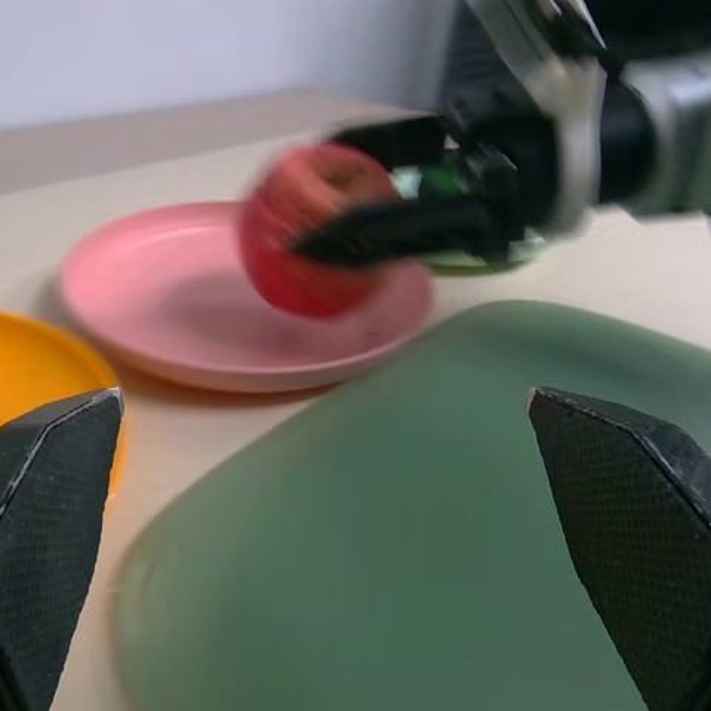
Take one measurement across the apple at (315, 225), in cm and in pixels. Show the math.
Real span ~ 7.5 cm
Edge pixels: (302, 316), (328, 143)
Span in the image = sqrt((328 - 302)**2 + (316 - 143)**2) = 175 px
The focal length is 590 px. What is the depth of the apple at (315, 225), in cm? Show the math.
Depth = focal length * real span / span in the image = 590 * 7.5 / 175 = 25.3 cm
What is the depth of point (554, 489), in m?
0.091
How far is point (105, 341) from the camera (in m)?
0.255
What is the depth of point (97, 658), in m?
0.156
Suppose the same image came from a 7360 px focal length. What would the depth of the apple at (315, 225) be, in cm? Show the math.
Depth = focal length * real span / span in the image = 7360 * 7.5 / 175 = 315.4 cm
